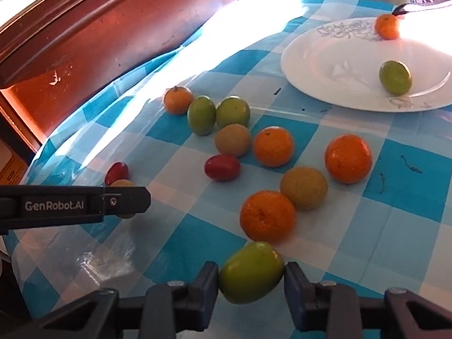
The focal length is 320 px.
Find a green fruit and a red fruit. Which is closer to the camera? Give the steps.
Green fruit: pixel (252, 272), depth ~ 13.3 cm
Red fruit: pixel (221, 167), depth ~ 23.8 cm
Depths: 13.3 < 23.8
Closer to the camera: green fruit
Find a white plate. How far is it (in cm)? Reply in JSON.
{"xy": [336, 60], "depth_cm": 30.6}
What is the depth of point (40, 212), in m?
0.12
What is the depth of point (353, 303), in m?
0.08
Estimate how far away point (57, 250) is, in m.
0.25
